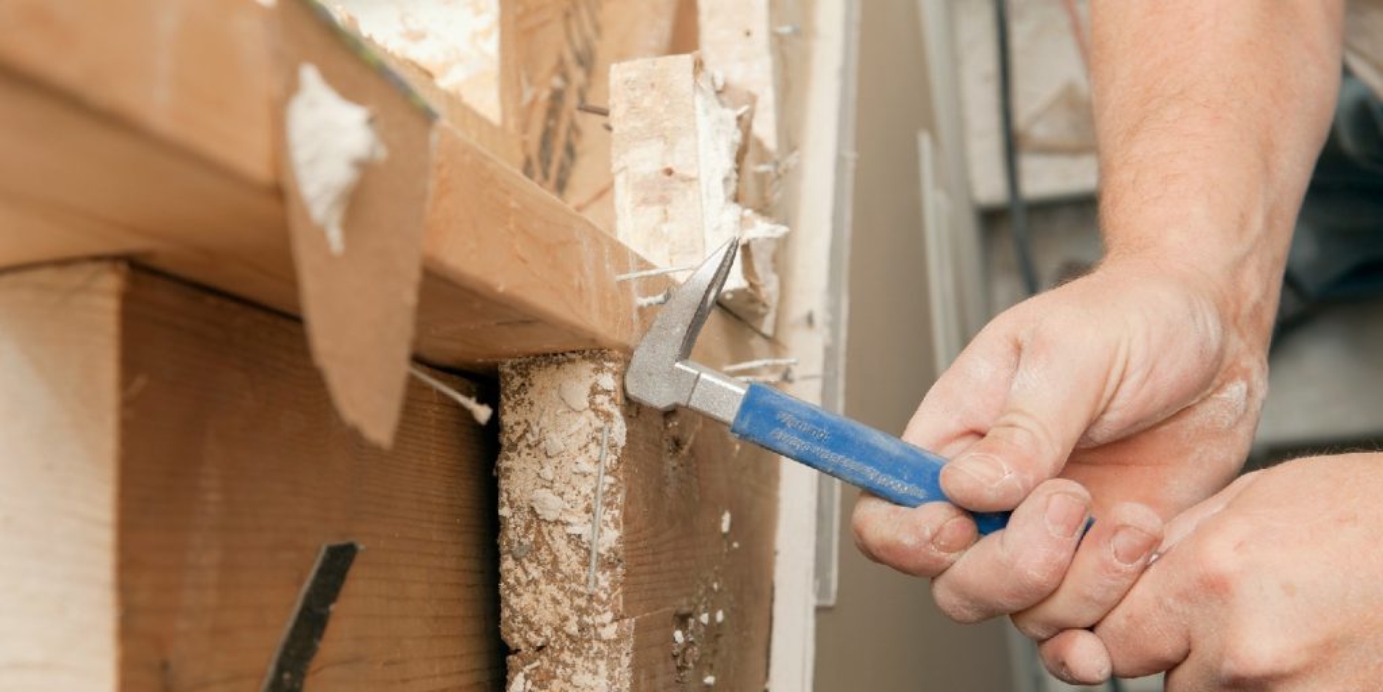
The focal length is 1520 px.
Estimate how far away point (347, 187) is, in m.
0.42
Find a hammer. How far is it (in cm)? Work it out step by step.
Location: (773, 407)
Edges: (648, 330), (989, 531)
Apparent span = √((989 - 648)² + (531 - 330)²) = 396 px
True span ≈ 16.0 cm
Depth = focal length · true span / apparent span = 1520 · 16.0 / 396 = 61.4 cm
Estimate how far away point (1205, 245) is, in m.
0.78
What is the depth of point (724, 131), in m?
0.69
